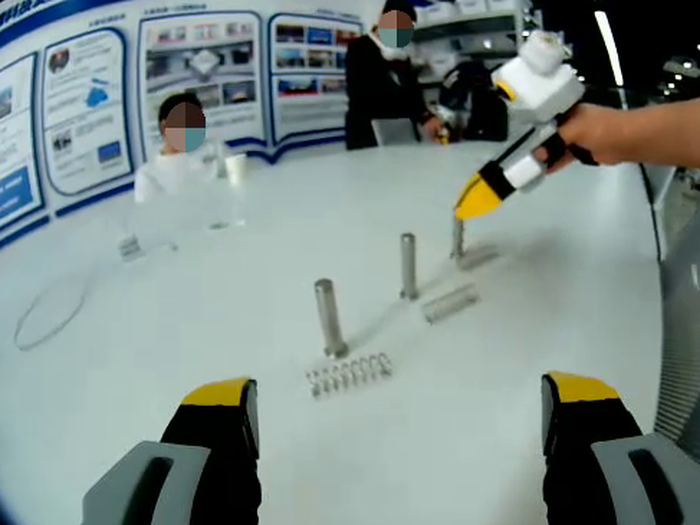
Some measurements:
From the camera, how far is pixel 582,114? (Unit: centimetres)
~19 centimetres

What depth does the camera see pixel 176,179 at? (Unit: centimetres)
~112 centimetres

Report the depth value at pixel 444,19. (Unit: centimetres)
~195 centimetres

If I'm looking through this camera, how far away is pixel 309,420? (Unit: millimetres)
~162 millimetres

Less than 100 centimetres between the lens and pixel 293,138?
no

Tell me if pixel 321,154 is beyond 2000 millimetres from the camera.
yes

